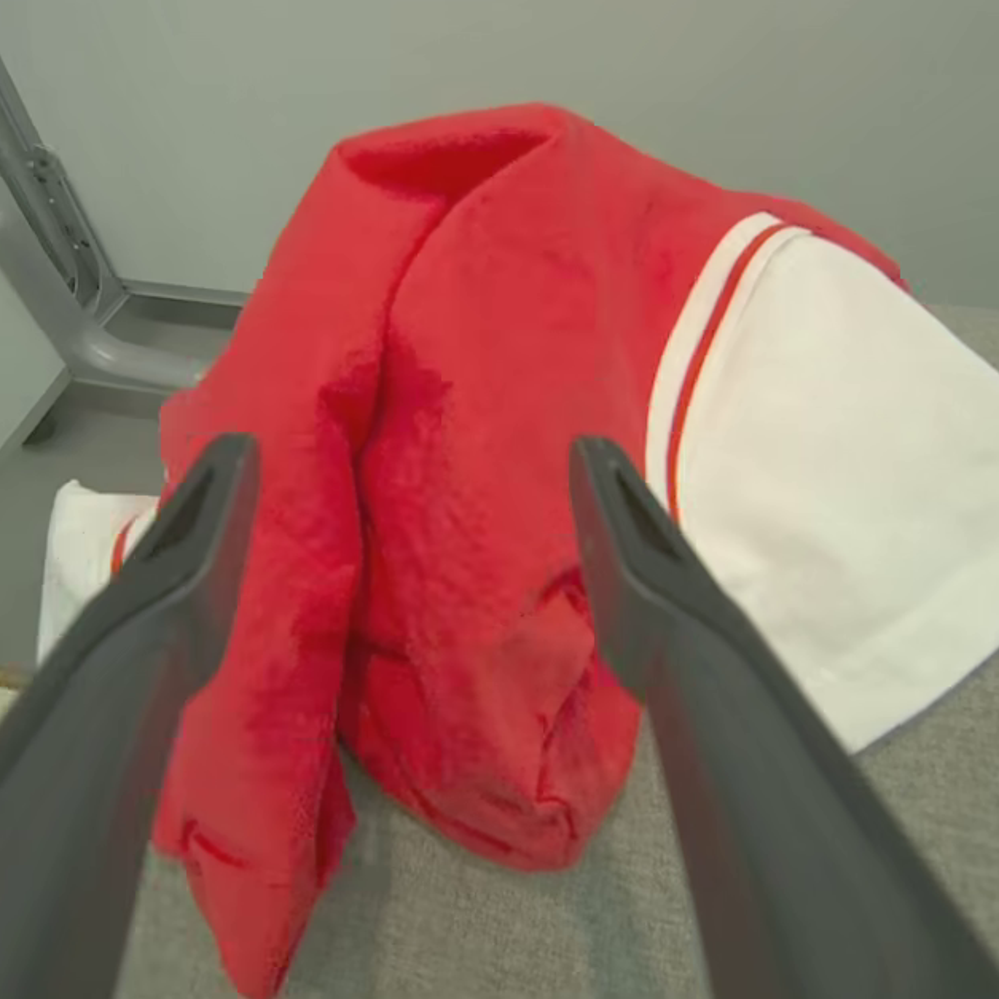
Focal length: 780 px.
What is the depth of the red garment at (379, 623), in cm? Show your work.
Real span ≈ 22.8 cm
Endpoints: (215, 934), (630, 149)
Span in pixels = √((630 - 215)² + (934 - 149)²) = 888 px
Depth = focal length · real span / span in pixels = 780 · 22.8 / 888 = 20.0 cm
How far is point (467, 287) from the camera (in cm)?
18.5
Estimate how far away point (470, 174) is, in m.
0.209
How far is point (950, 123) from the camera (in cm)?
47.3
